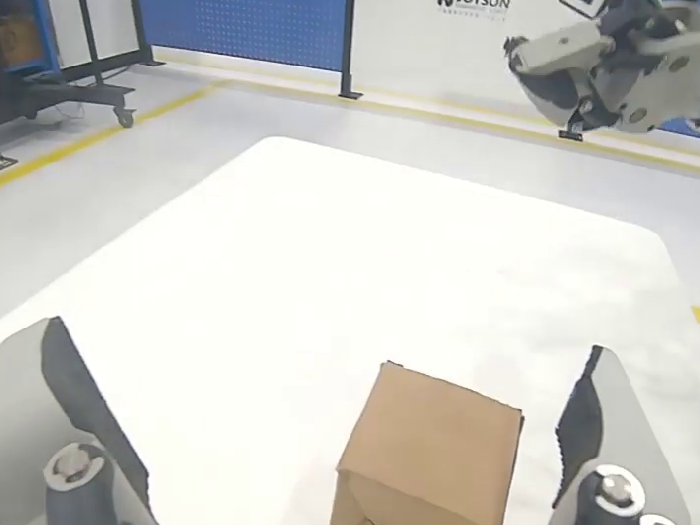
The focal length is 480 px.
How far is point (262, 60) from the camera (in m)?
3.144
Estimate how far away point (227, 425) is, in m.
0.326
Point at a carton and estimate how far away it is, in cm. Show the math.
Pixel: (425, 480)
Endpoints: (342, 453), (504, 518)
Span in the image = sqrt((504 - 342)^2 + (518 - 453)^2) = 175 px
Real span ≈ 7.6 cm
Depth = focal length * real span / span in the image = 480 * 7.6 / 175 = 20.8 cm
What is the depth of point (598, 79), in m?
0.286
